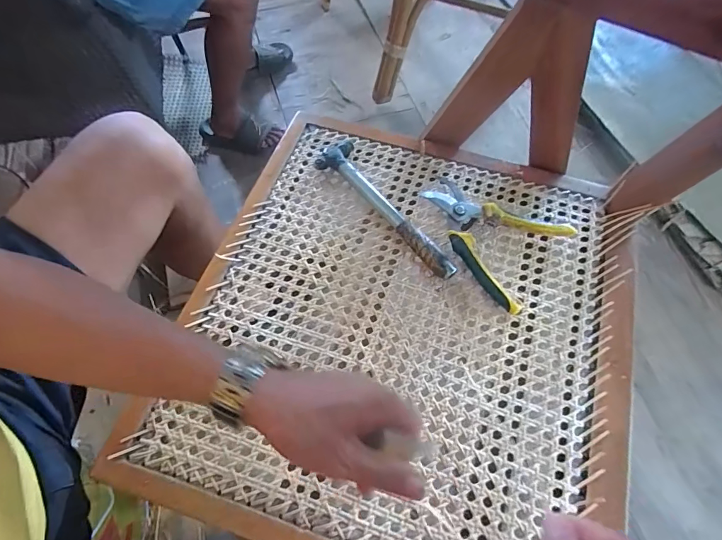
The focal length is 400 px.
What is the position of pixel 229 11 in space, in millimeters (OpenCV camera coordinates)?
(-257, -507, 786)

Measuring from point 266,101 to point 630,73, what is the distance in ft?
3.534

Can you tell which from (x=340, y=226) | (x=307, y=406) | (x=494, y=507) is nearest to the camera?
(x=307, y=406)

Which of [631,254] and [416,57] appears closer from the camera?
[631,254]

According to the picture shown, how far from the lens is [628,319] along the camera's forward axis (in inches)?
17.61

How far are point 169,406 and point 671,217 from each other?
1161mm

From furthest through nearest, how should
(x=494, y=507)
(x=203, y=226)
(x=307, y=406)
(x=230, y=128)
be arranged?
(x=230, y=128), (x=203, y=226), (x=494, y=507), (x=307, y=406)

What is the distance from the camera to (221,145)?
1.153 metres

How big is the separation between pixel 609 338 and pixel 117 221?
576mm

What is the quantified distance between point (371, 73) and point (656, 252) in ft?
3.015

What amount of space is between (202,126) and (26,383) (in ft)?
3.075

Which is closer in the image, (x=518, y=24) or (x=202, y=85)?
(x=518, y=24)

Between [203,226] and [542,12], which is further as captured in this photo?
[203,226]

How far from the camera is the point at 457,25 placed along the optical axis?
4.286 feet

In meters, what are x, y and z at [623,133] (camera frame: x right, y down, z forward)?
(0.718, -0.372, 1.096)

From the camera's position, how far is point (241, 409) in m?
0.265

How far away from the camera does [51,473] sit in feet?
1.166

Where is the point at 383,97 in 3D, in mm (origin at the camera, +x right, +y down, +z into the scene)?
(63, -492, 1139)

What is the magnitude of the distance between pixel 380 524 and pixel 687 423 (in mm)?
804

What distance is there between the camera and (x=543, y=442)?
391mm

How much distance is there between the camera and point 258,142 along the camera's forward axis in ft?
3.590

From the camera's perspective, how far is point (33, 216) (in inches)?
17.01

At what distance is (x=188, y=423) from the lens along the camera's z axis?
1.283ft
